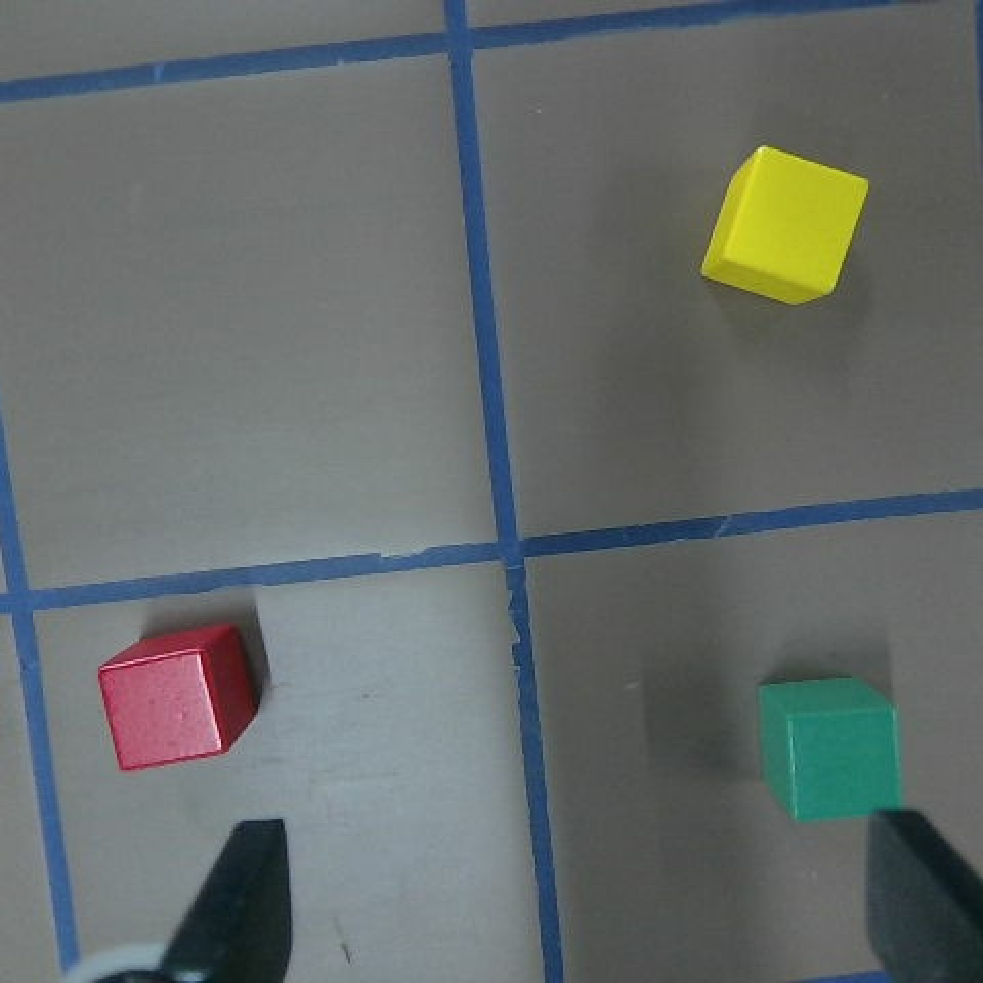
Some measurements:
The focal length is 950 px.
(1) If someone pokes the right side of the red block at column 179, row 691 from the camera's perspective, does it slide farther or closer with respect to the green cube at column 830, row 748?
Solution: farther
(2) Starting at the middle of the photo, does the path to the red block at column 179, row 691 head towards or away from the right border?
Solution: away from
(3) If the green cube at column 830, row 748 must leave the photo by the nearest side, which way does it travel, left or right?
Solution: right
